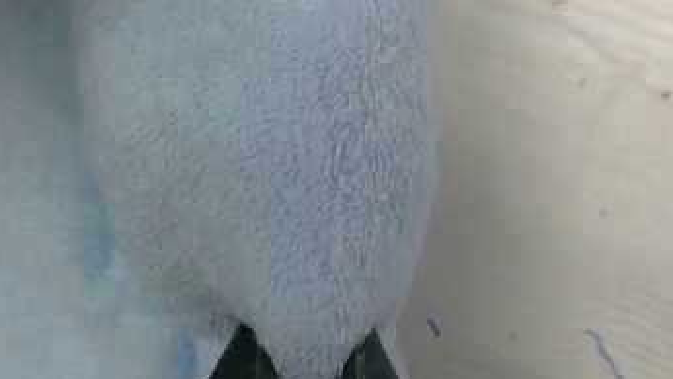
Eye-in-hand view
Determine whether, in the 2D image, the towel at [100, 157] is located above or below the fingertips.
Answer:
above
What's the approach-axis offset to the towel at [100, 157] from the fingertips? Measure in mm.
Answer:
27 mm
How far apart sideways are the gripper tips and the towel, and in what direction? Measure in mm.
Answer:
left 41 mm
